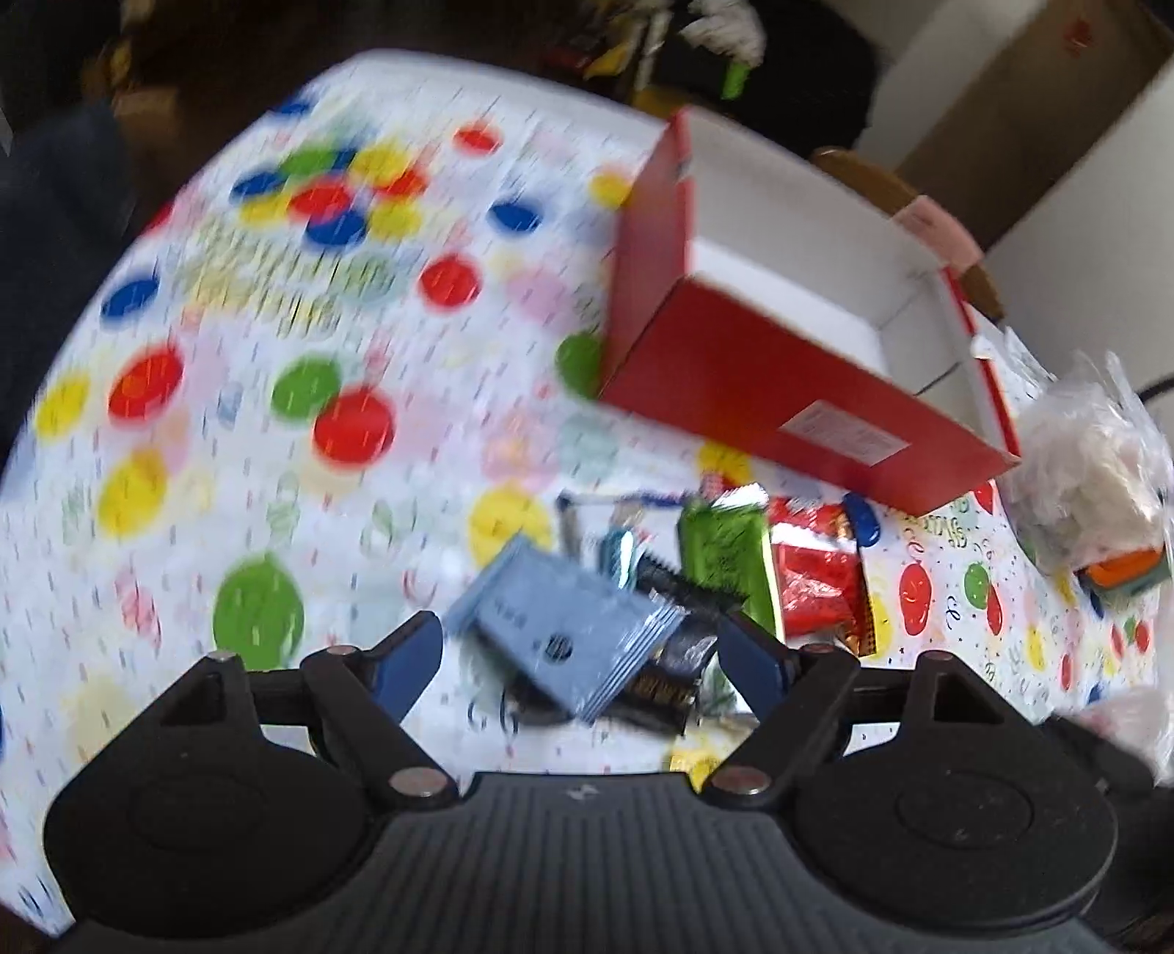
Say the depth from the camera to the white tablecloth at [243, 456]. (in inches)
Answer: 9.1 in or so.
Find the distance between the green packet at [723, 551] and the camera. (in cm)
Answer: The depth is 27.2 cm.
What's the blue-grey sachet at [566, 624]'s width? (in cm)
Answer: My estimate is 5.5 cm.
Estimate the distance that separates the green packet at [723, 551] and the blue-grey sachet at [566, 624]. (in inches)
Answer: Around 3.8 in, point to point.
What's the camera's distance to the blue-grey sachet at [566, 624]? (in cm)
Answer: 22.1 cm, roughly.
